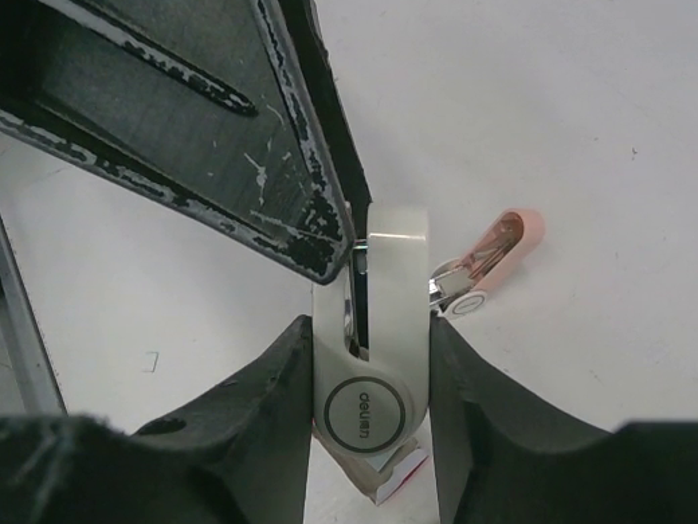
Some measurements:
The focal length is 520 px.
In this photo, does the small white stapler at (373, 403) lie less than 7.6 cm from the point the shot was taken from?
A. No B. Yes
A. No
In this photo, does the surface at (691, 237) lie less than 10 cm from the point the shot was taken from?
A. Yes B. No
B. No
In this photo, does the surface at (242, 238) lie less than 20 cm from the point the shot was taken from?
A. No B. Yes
B. Yes
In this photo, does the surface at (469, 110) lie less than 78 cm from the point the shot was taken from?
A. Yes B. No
A. Yes
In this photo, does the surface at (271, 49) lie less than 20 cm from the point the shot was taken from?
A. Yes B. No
A. Yes
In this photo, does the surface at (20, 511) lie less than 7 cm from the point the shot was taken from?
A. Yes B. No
A. Yes
